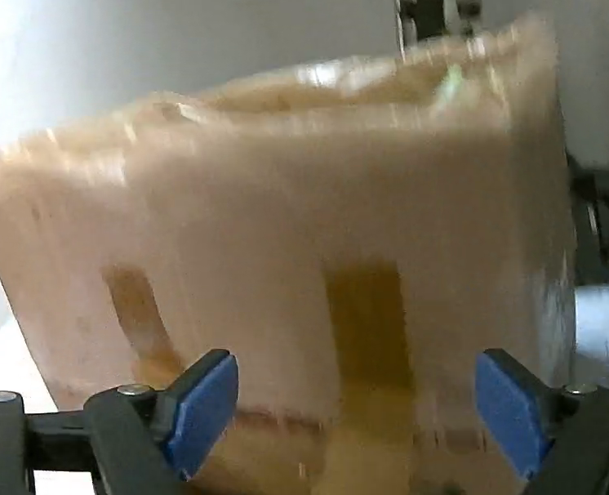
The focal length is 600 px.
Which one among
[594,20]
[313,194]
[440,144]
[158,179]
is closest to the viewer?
[440,144]

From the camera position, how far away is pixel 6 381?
0.544 meters

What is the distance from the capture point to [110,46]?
1226mm

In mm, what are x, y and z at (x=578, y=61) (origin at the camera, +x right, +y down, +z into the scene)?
(597, -406, 1195)

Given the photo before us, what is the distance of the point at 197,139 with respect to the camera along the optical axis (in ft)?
0.687

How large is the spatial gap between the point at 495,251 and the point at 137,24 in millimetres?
1250

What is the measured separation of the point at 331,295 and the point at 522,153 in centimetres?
8.1

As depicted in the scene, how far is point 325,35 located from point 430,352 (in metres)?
1.399

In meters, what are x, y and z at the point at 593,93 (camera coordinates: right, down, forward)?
(0.629, -0.333, 1.191)

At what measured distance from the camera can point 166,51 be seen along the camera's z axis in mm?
1294

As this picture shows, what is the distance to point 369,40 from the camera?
1.547 m

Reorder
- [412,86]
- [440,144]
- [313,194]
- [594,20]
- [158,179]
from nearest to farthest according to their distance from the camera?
[440,144]
[313,194]
[158,179]
[412,86]
[594,20]

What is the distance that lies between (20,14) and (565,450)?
4.331 feet

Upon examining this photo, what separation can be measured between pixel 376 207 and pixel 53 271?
17.2cm

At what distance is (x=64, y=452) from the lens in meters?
0.085

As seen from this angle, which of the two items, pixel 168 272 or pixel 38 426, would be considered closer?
pixel 38 426

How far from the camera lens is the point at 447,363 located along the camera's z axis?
0.672ft

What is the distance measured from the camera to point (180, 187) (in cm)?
21.9

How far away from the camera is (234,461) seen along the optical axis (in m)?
0.280

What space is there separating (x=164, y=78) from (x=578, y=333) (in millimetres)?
1120

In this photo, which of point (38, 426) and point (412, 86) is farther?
point (412, 86)

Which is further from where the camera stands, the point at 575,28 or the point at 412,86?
the point at 575,28

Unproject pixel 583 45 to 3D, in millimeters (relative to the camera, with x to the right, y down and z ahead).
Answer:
(599, -435, 1165)
